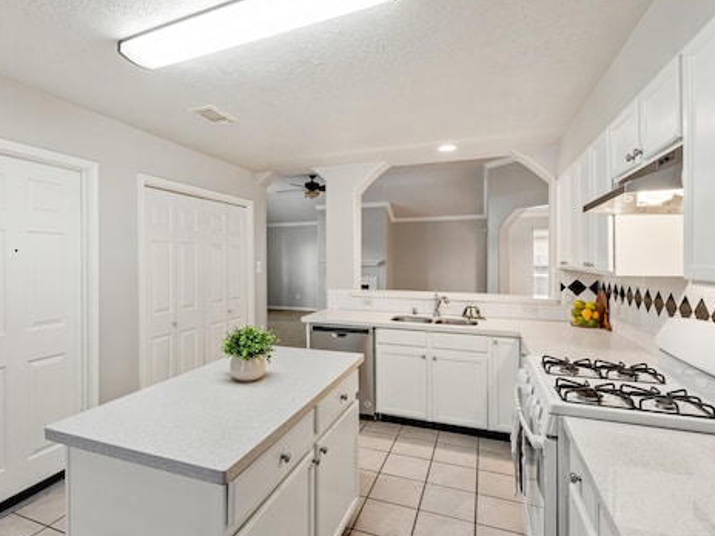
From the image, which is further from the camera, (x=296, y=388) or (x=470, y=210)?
(x=470, y=210)

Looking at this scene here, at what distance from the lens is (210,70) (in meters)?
2.03

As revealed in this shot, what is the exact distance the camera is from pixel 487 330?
3118mm

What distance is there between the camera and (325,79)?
221cm

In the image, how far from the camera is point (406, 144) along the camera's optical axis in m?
3.51

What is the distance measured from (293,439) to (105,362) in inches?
75.6

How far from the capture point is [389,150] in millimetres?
3687

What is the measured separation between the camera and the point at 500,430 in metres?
3.11

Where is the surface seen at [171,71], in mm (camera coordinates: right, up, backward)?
(-993, 1040, -2031)

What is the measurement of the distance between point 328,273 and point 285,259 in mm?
5993

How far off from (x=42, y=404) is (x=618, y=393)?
292 centimetres

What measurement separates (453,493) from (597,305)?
1714mm

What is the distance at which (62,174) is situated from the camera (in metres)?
2.33

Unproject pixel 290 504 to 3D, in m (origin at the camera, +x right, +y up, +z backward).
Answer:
(-0.24, -0.80, -1.34)

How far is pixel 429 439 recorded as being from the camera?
319 cm

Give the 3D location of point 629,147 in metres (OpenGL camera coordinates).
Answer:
(1.12, 0.51, -1.83)

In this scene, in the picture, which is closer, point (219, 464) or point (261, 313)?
point (219, 464)

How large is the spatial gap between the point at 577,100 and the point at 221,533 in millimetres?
2949

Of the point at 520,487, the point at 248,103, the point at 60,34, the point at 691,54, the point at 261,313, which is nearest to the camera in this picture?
the point at 691,54

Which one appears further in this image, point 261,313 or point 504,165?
point 504,165

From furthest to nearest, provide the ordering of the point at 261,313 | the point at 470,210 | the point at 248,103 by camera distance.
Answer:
the point at 470,210
the point at 261,313
the point at 248,103

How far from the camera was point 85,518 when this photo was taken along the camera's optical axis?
3.74ft

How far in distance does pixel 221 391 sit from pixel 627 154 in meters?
1.96
